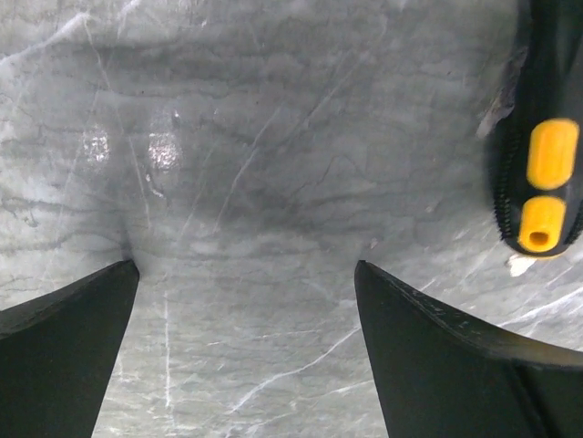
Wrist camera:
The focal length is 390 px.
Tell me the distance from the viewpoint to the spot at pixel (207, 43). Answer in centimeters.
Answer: 9.9 centimeters.
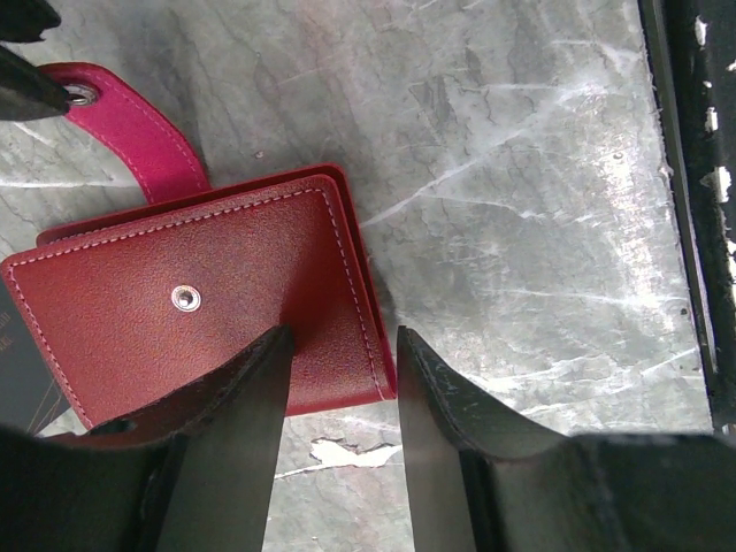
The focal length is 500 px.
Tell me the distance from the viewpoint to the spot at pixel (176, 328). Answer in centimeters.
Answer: 15.0 centimeters.
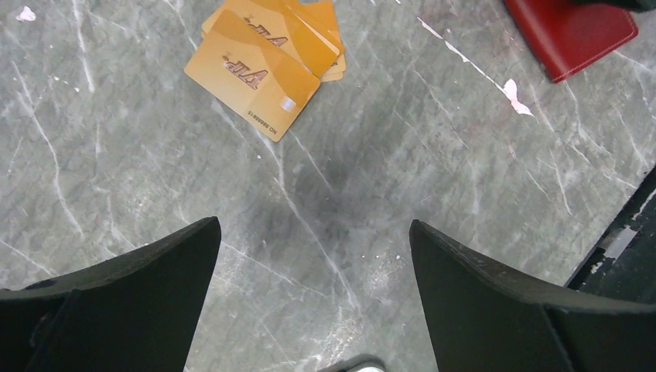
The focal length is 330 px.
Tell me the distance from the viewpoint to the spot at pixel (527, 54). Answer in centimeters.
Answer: 25.5 centimeters.
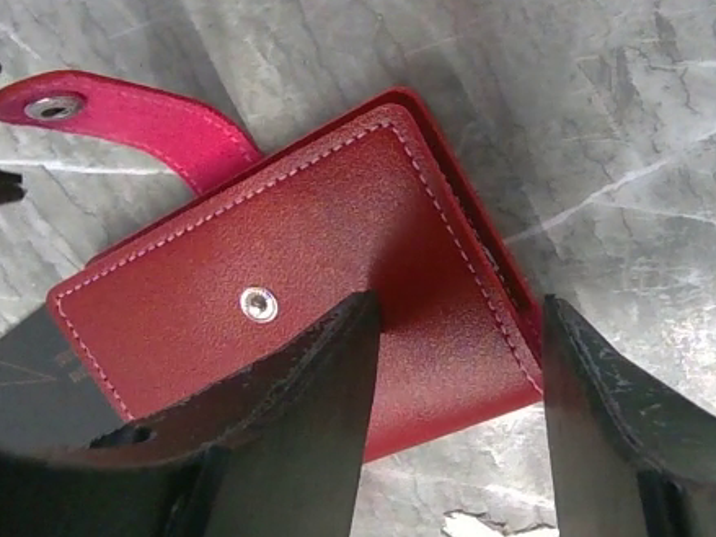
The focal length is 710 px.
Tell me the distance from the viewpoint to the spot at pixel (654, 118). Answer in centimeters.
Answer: 13.4 centimeters.
